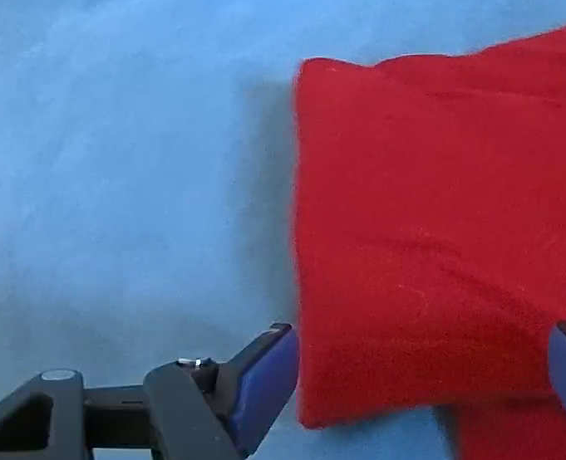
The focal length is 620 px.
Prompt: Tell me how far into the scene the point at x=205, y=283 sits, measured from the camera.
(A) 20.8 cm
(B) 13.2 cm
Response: A

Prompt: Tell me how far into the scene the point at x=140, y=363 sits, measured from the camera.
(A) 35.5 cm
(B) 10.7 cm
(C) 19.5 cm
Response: C

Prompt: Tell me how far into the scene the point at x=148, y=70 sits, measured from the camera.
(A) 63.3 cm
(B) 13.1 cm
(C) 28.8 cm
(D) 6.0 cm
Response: C

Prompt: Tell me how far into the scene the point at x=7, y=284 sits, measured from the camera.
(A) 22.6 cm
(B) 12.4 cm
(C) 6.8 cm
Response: A

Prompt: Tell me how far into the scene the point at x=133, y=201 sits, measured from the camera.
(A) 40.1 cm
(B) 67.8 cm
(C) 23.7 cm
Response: C

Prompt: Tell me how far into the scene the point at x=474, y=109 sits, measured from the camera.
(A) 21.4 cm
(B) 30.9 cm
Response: A

